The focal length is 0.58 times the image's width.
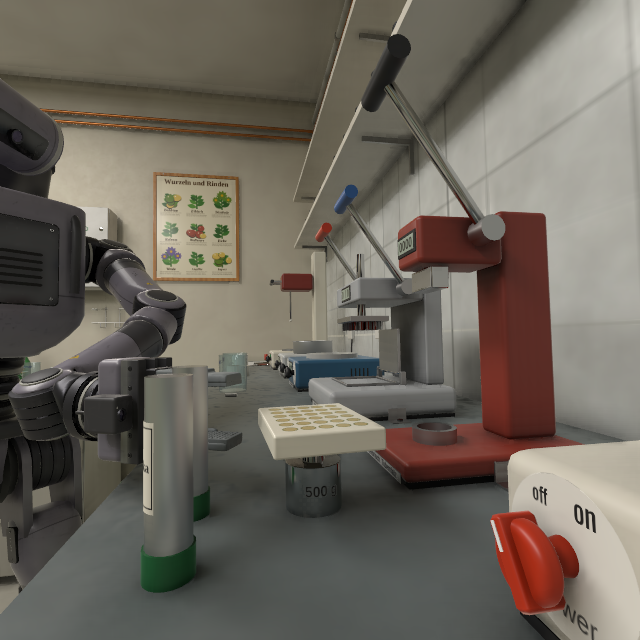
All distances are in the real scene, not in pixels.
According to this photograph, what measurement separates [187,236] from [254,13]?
4.019 feet

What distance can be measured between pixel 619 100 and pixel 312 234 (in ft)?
5.438

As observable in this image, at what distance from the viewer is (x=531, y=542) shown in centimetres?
14.2

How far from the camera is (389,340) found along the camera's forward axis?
0.740 meters

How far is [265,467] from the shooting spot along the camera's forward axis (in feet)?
1.333

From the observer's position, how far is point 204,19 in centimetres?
191.7

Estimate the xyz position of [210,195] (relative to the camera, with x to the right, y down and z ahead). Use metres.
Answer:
(-0.699, -0.795, 2.449)

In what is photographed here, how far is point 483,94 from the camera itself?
77.0 cm

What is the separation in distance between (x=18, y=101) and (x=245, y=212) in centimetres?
185.0

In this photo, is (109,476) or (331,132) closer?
(331,132)

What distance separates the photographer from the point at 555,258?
0.593 meters

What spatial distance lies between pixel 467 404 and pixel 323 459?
1.752 feet

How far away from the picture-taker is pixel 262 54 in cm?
215.9

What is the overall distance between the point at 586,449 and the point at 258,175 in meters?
2.599

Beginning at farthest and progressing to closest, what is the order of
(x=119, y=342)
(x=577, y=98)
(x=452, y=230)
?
(x=577, y=98) → (x=119, y=342) → (x=452, y=230)

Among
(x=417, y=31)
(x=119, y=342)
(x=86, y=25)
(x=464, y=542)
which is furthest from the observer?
(x=86, y=25)

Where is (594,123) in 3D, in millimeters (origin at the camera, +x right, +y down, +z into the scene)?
(375, -268, 524)

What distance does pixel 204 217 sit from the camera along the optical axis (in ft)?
7.989

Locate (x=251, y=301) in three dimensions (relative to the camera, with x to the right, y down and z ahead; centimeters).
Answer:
(-44.1, -11.9, 246.8)

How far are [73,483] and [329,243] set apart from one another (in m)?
0.744

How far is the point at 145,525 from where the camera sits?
21.4 cm

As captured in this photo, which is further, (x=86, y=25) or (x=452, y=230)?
(x=86, y=25)

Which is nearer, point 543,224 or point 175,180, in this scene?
point 543,224
